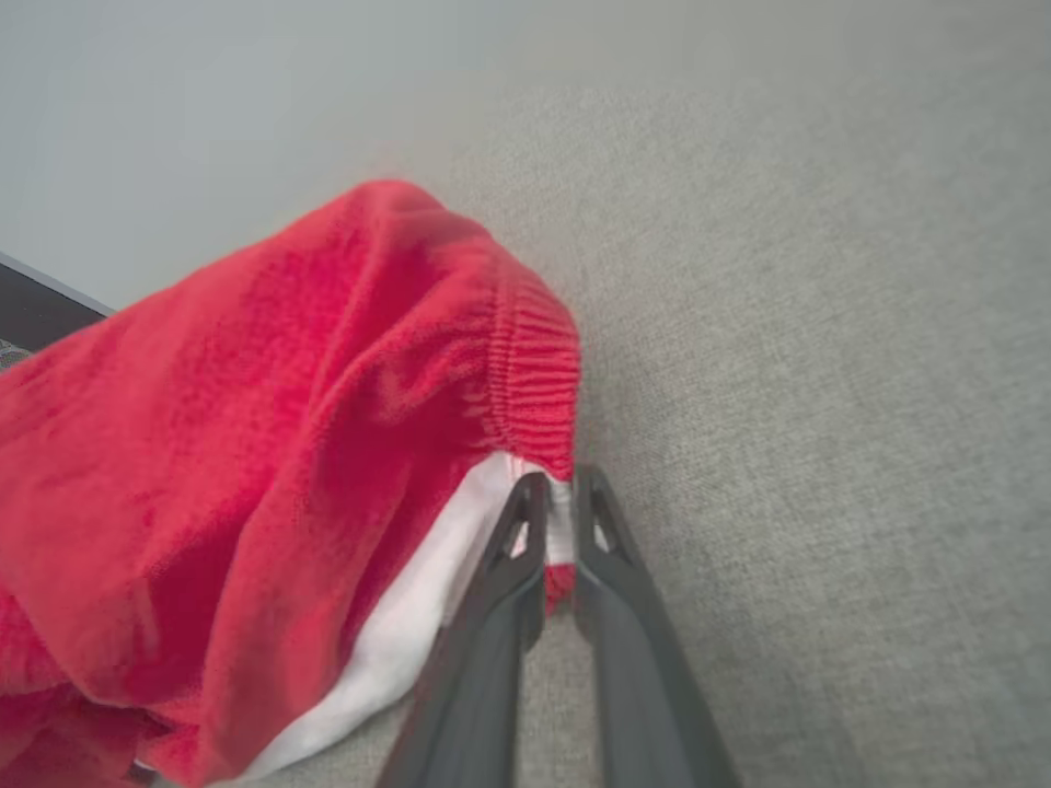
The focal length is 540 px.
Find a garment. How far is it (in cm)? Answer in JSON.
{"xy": [166, 534], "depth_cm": 10.7}
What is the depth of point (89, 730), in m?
0.137
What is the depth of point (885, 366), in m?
0.106
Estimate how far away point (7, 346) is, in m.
1.238
